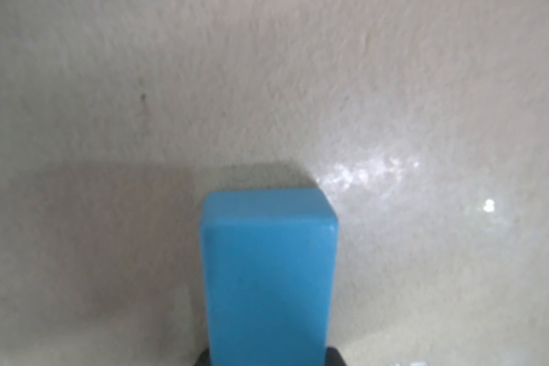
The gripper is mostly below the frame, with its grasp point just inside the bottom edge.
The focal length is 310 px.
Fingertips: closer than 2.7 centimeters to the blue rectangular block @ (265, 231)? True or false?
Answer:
False
